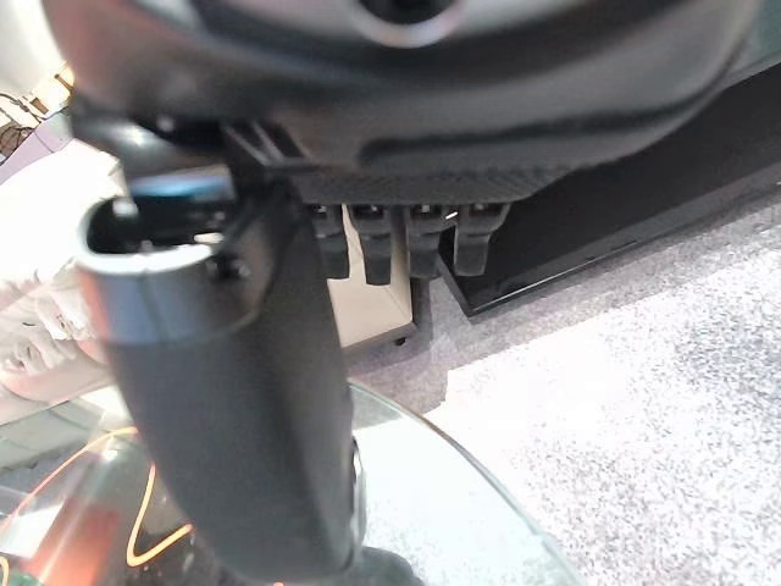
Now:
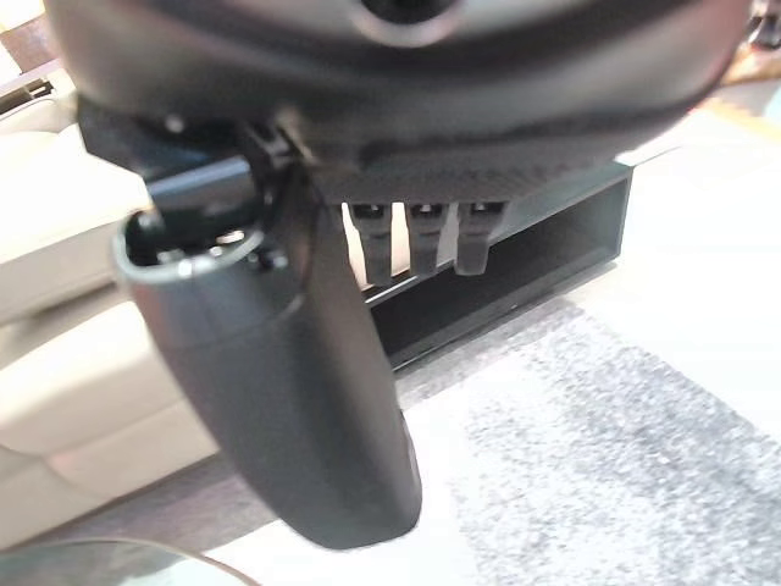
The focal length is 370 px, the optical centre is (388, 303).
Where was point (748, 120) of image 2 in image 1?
out of view
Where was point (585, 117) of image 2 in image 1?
on the gripper
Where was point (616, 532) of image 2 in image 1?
out of view
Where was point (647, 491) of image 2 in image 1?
out of view
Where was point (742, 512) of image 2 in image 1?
out of view
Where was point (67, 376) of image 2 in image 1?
hidden
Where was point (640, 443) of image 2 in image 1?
out of view
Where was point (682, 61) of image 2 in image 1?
on the gripper
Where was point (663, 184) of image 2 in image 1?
out of view
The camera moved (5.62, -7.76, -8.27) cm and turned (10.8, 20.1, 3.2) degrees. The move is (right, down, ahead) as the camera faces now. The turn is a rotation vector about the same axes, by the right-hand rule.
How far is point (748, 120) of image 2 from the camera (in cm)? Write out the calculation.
Match in image 1: out of view, so can't triangulate
Estimated depth: about 86.6 cm
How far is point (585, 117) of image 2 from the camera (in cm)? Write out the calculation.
Match in image 1: it moves with the camera, so can't triangulate
Estimated depth: about 5.4 cm
